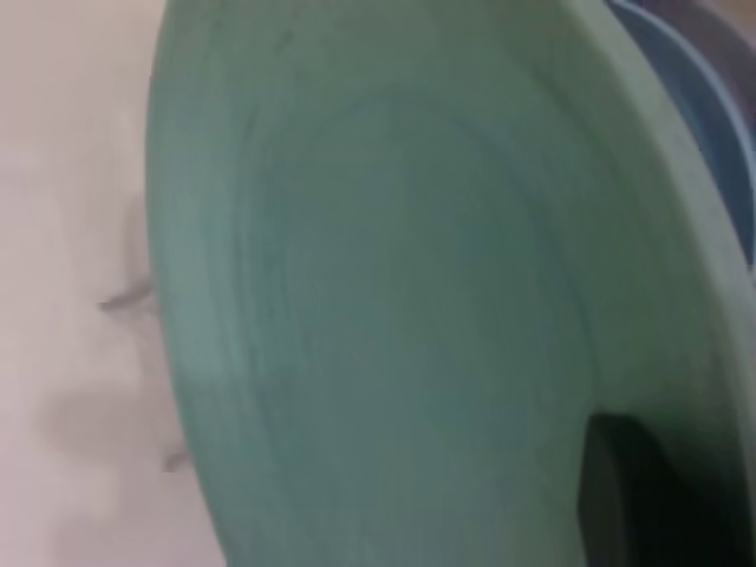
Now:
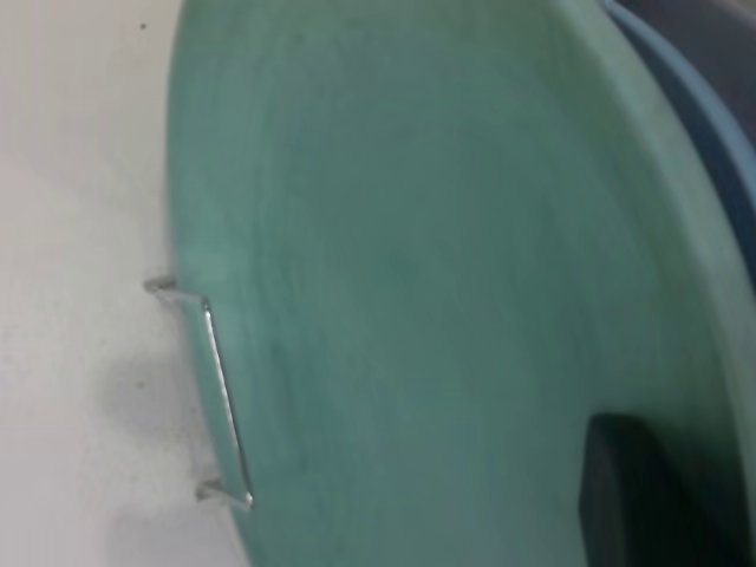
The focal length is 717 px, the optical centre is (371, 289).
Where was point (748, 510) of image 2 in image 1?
on the gripper
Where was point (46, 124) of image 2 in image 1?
out of view
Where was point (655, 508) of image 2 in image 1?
on the gripper
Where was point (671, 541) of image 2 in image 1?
on the gripper
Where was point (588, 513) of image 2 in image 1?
on the gripper
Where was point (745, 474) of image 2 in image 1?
on the gripper
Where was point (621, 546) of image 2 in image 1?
on the gripper
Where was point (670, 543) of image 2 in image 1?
on the gripper
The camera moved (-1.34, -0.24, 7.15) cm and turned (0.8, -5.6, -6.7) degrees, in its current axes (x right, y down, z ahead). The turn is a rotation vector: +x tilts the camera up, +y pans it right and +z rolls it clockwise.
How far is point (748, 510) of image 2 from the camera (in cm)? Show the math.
Match in image 1: it moves with the camera, so can't triangulate
Estimated depth ≈ 10.7 cm
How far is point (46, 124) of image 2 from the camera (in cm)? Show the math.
Match in image 1: out of view, so can't triangulate
Estimated depth ≈ 28.8 cm
